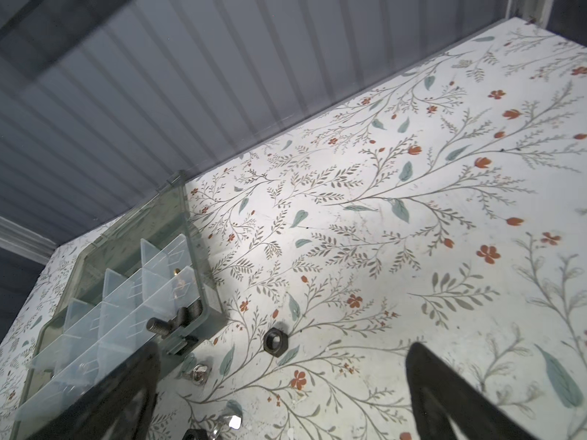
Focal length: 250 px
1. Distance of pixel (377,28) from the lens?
0.399 metres
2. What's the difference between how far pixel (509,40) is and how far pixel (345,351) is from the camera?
0.124 metres
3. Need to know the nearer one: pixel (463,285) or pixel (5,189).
Pixel (463,285)
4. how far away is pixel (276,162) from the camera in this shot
0.448 metres
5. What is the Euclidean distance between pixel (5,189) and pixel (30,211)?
0.070 metres
